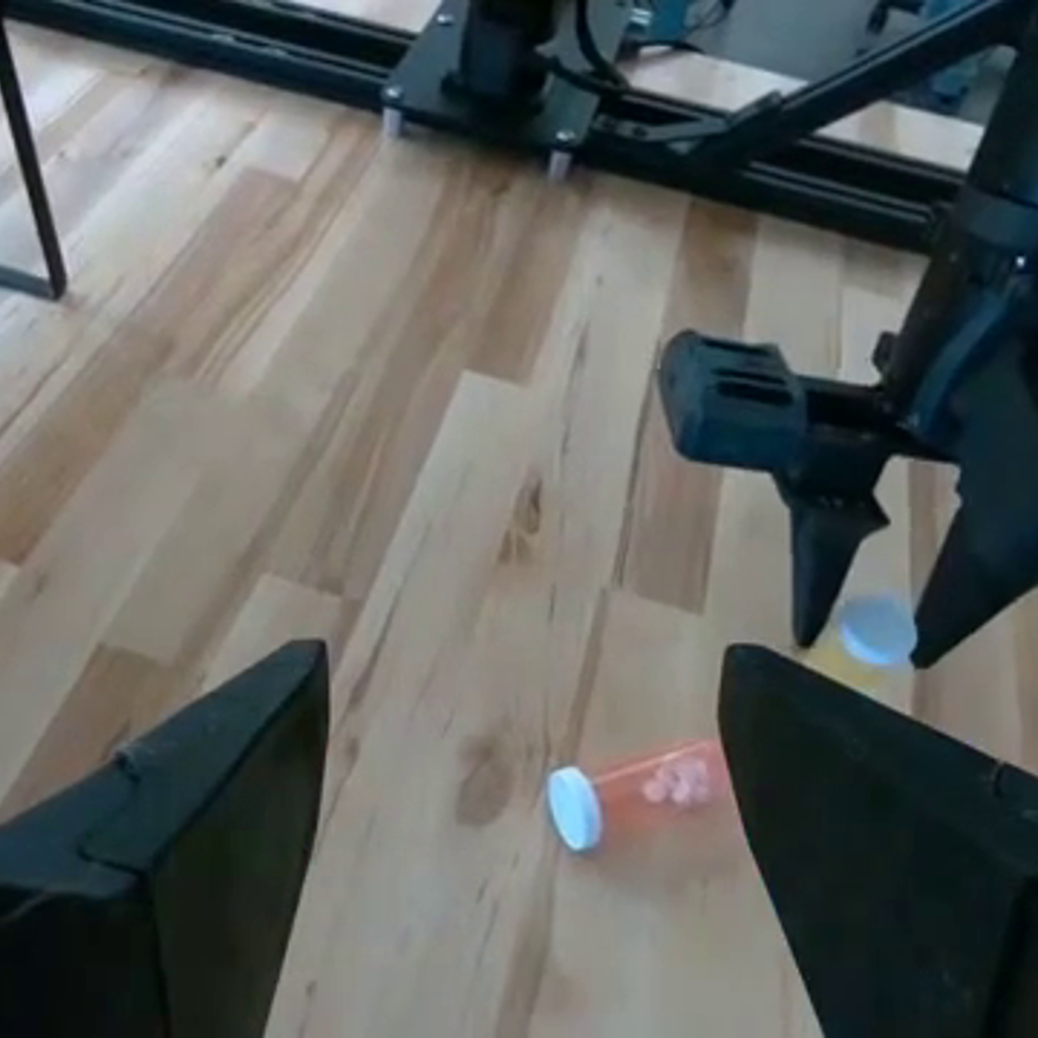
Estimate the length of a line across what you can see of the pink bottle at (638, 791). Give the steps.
Real size: about 2.4 cm
Opposite edges: (632, 759), (646, 827)
Size in pixels = sqrt((646 - 632)^2 + (827 - 759)^2) = 69 px
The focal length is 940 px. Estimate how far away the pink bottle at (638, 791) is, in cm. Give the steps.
Depth = focal length * real size / size in pixels = 940 * 2.4 / 69 = 32.7 cm
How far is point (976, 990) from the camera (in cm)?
6.4
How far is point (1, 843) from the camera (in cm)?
6.1
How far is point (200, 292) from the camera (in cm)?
47.3
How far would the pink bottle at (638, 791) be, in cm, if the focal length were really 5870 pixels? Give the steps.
Depth = focal length * real size / size in pixels = 5870 * 2.4 / 69 = 204.2 cm
